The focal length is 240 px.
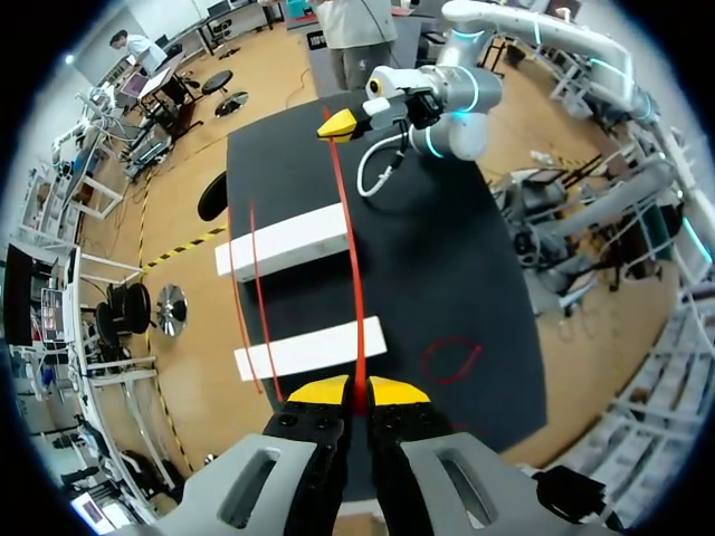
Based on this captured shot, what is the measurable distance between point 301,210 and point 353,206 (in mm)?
128

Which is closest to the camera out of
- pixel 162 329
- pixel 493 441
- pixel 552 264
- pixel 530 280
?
pixel 493 441

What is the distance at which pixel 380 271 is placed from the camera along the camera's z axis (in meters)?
0.517

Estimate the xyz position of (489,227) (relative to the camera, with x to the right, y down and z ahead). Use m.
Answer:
(0.319, -0.123, 0.526)

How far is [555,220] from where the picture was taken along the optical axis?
0.985m

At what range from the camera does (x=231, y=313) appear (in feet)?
4.225

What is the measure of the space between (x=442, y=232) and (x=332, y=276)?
27.4cm

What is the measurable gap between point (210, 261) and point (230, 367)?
70.5 centimetres

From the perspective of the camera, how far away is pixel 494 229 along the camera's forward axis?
1.721 feet

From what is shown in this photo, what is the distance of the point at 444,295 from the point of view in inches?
19.88

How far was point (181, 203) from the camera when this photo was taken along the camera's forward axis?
4.714 ft

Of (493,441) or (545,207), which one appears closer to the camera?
(493,441)

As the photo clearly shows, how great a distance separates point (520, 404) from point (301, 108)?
1077mm

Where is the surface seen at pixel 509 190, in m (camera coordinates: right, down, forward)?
(0.826, -0.483, 1.083)

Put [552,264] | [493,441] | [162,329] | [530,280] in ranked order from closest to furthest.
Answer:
[493,441], [552,264], [530,280], [162,329]

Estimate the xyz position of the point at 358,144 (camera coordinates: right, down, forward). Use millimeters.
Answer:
(-13, -356, 570)

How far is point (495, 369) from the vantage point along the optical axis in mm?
473

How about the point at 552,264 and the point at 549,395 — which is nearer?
the point at 552,264

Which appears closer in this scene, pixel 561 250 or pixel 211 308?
pixel 561 250

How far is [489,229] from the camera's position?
52.5 cm

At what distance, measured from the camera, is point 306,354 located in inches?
15.12

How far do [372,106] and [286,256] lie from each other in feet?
1.020

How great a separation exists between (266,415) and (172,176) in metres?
2.125
